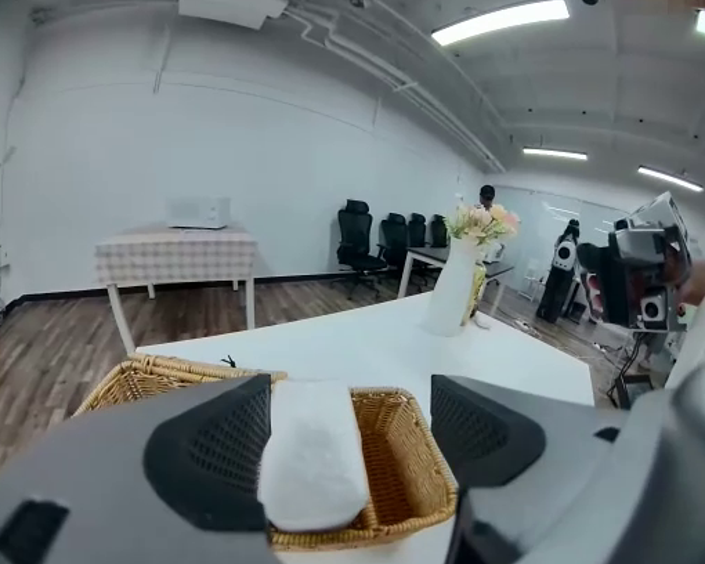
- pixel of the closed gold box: No closed gold box in view.
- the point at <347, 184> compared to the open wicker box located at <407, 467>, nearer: The open wicker box located at <407, 467>.
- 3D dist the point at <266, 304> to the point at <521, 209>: 5.40 meters.
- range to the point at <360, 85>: 2.15 meters.
